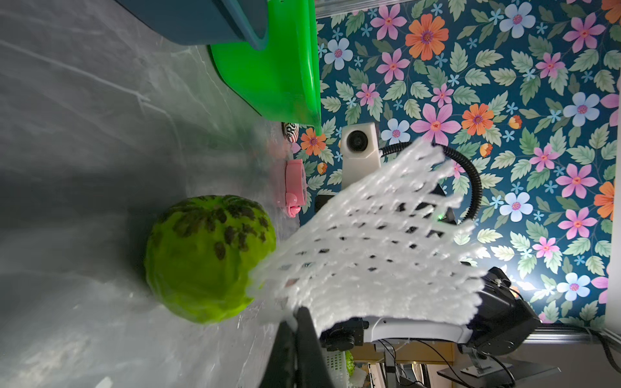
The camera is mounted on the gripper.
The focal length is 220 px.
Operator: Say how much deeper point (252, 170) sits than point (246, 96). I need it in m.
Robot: 0.057 meters
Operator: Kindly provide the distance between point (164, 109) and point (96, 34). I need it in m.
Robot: 0.045 meters
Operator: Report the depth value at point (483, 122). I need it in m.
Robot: 0.675 meters
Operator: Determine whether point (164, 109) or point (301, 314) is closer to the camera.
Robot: point (301, 314)
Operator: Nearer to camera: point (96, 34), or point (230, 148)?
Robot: point (96, 34)
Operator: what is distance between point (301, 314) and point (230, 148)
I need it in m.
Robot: 0.191 meters
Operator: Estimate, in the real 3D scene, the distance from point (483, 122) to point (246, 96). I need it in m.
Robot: 0.773 meters
